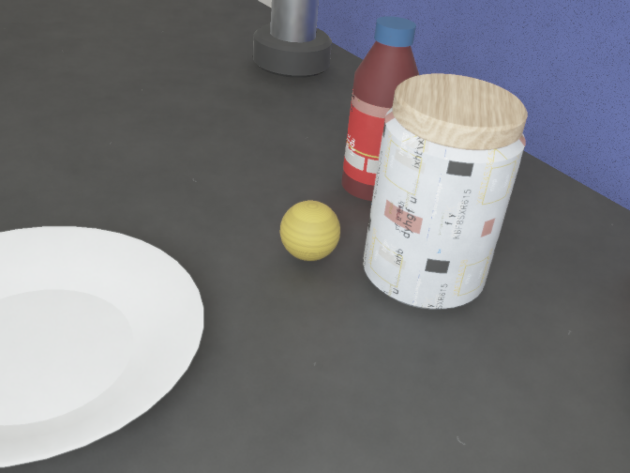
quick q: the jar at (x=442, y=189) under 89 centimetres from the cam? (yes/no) yes
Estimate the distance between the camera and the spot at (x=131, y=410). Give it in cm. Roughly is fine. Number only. 34
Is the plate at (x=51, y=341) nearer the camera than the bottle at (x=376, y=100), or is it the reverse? plate
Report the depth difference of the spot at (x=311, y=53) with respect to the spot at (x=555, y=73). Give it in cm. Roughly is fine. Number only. -12
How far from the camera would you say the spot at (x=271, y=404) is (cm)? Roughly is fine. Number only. 38
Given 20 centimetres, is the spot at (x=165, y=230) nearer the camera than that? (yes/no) no
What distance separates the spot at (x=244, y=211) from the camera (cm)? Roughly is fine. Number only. 53
